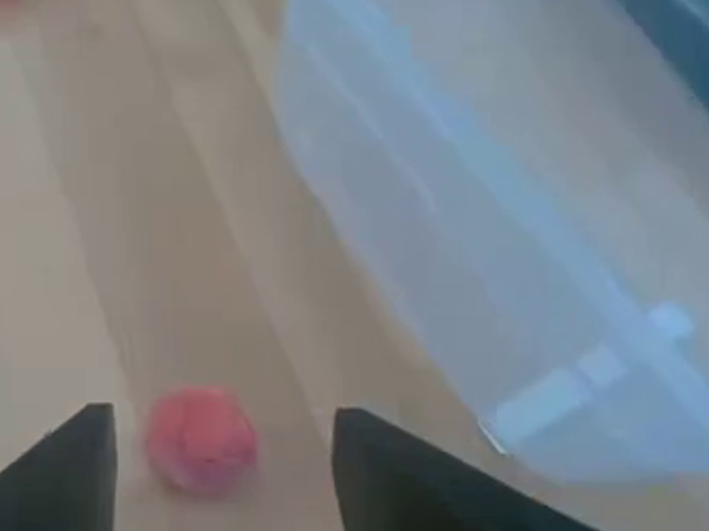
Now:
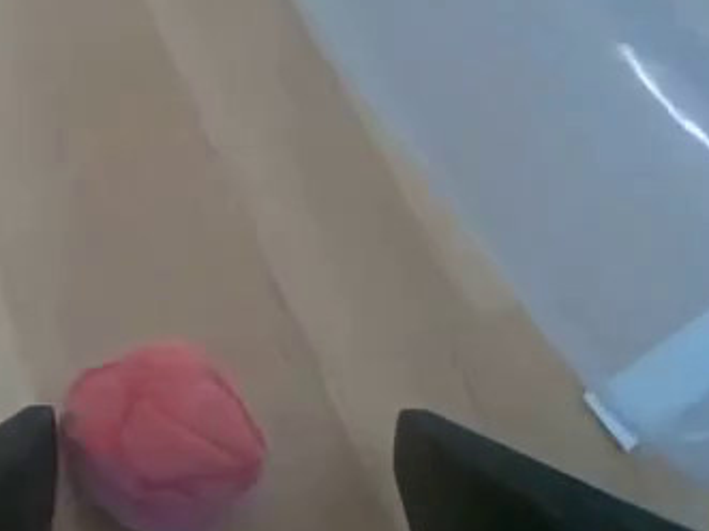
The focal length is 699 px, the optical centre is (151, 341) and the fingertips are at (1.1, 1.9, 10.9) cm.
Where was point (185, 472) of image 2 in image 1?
[219, 454]
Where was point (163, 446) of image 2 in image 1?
[204, 443]
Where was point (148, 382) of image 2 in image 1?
[196, 408]
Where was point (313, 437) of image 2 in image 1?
[297, 439]
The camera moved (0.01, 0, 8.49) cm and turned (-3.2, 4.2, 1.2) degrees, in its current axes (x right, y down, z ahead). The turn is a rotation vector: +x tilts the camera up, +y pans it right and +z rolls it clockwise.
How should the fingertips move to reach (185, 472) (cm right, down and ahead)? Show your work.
In image 1: (219, 454)
Lens distortion: small
Corrected for the turn = (219, 454) rotated by (3.2, -4.2, -1.2) degrees = (169, 413)
Disparity in y = 413 − 472 = -59 px
Pixels from centre = 413 − 341 = 72 px
Depth = (focal length × move down − pixels from centre × move ahead) / disparity = (699 × 0 − 72 × 8.49) / (-59) = (0 − 611.28) / (-59) = -611.28 / (-59) = 10.4 cm
Right of the camera = (x − centre x) × depth / focal length = (185 − 151) × 10.4 / 699 = 0.5 cm
Down from the camera = (y − centre y) × depth / focal length = (472 − 341) × 10.4 / 699 = 1.9 cm
From the fingertips = (right, down, depth) − fingertips = (0.5, 1.9, 10.4) − (1.1, 1.9, 10.9) = (-0.6, 0.0, -0.5) cm
Would the fingertips close on that exact spot? yes
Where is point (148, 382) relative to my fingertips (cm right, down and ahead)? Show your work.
In image 1: (196, 408)
Lens distortion: small, but the parallax is too slight for a reliable depth
Estimated depth ≈ 11.2 cm
Right of the camera = (x − centre x) × depth / focal length = (148 − 151) × 11.2 / 699 = 0.0 cm
Down from the camera = (y − centre y) × depth / focal length = (382 − 341) × 11.2 / 699 = 0.7 cm
From the fingertips = (right, down, depth) − fingertips = (0.0, 0.7, 11.2) − (1.1, 1.9, 10.9) = (-1.1, -1.2, 0.3) cm
Would the fingertips close on that exact spot? maybe
